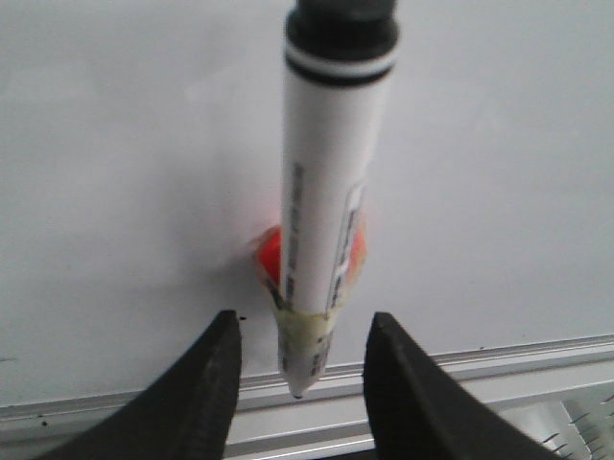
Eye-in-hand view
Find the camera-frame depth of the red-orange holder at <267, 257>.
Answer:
4.7 in
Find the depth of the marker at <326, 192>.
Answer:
2.9 in
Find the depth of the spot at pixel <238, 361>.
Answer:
4.2 in
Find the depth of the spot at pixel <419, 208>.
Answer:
5.3 in
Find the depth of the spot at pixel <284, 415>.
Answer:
9.1 in
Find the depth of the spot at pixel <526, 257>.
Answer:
6.6 in
